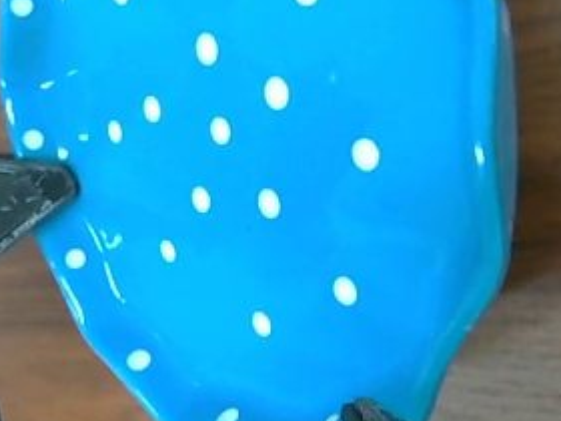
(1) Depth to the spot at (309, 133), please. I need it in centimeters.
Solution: around 20.6 cm
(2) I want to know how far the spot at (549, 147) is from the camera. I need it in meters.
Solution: around 0.247 m
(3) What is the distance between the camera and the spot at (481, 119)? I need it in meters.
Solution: around 0.168 m
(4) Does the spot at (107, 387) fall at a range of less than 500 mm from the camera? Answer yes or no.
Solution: yes
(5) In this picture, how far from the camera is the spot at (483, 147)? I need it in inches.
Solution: around 6.6 in
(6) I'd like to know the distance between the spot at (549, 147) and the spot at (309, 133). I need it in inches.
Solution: around 3.2 in
